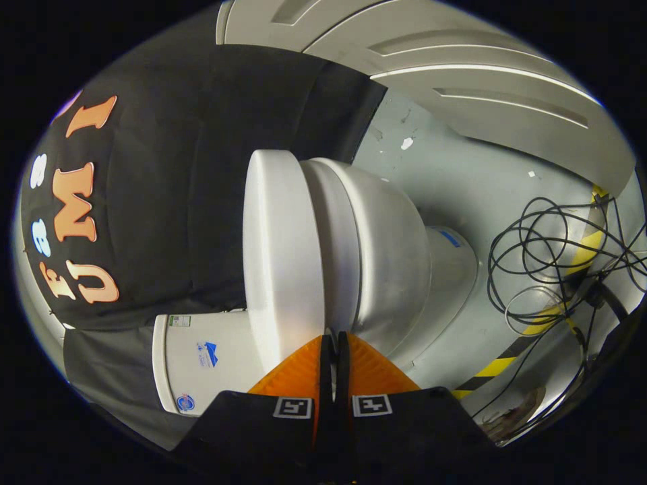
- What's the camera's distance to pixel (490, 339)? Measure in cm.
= 33.7
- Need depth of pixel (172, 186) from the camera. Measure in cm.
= 78.6
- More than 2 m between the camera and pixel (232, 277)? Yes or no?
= No
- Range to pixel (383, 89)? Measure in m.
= 0.833
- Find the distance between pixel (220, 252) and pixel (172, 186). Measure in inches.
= 20.4
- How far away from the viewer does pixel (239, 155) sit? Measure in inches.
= 34.4
